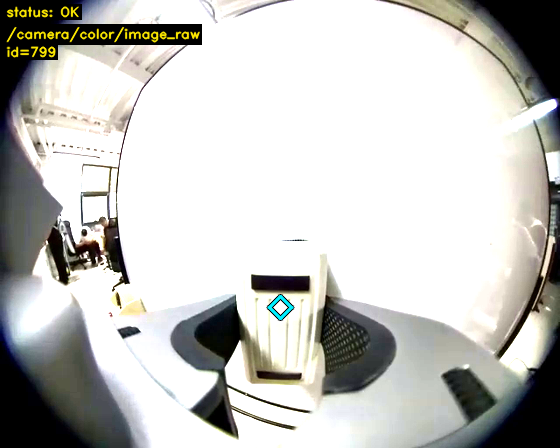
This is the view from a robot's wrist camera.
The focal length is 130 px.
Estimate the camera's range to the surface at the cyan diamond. About 2.9 inches
